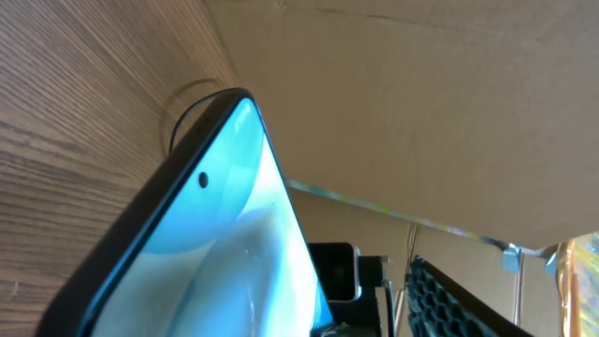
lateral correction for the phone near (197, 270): 2.0 cm to the left
